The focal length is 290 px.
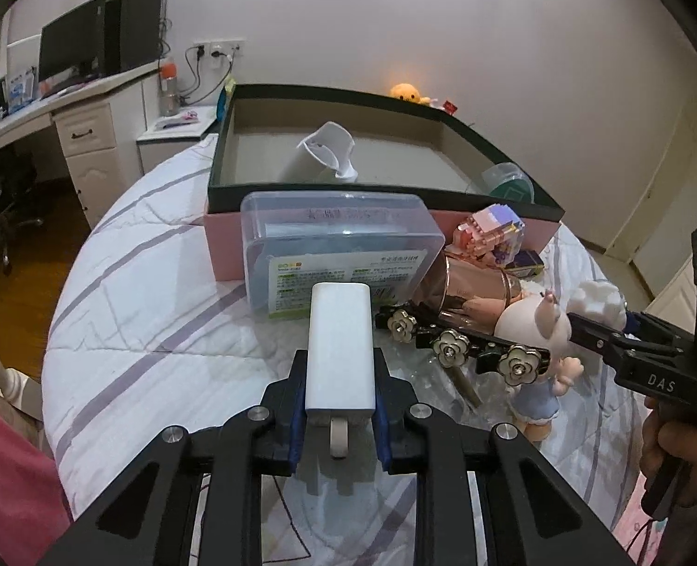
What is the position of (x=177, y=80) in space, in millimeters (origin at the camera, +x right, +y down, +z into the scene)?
(-800, -976, 925)

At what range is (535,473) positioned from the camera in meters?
0.05

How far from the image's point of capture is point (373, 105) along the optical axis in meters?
0.31

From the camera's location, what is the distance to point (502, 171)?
195 millimetres

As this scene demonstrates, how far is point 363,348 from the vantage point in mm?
99

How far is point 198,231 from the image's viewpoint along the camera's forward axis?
16.7 cm

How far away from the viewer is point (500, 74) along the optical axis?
1.06 m

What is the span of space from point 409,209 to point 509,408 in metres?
0.12

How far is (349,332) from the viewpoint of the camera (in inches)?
4.02

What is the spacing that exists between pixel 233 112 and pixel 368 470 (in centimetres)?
34.1

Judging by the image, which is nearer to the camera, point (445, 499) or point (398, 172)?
point (445, 499)

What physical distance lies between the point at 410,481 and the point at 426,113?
0.40m

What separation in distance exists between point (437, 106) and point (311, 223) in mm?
1340

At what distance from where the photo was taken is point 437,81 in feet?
3.66

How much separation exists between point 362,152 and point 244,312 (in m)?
0.23

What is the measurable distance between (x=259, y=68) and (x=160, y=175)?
1.21 m

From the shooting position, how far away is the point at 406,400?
84mm

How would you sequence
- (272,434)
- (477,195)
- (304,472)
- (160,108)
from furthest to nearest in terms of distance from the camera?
(160,108) → (477,195) → (304,472) → (272,434)

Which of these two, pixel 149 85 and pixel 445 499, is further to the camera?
pixel 149 85

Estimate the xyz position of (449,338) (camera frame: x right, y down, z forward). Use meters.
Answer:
(0.042, 0.023, 0.113)

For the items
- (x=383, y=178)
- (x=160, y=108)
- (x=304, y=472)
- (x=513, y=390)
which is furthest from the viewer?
(x=160, y=108)

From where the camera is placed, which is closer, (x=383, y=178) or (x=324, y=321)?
(x=324, y=321)

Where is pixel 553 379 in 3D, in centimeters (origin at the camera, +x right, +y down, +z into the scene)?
(10.2, 4.7, 10.9)
